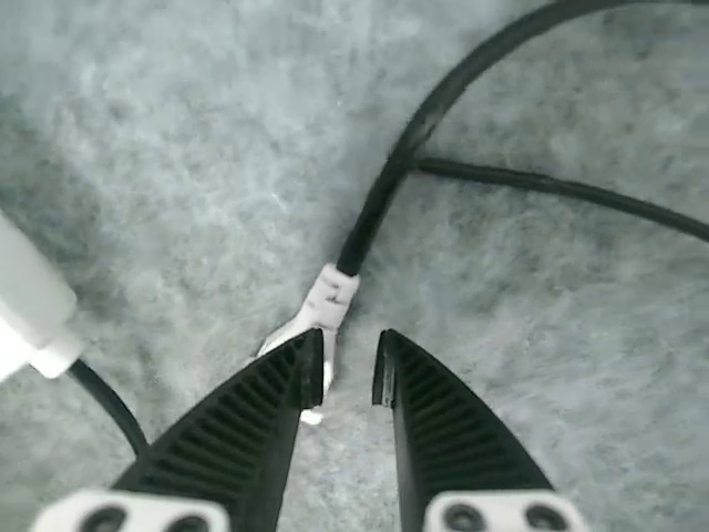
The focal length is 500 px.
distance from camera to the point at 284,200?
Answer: It's 113 millimetres away.
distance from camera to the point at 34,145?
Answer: It's 109 millimetres away.
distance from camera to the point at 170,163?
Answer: It's 110 millimetres away.
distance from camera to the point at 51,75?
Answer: It's 103 millimetres away.
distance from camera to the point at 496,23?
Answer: It's 98 millimetres away.
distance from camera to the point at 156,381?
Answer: It's 134 millimetres away.
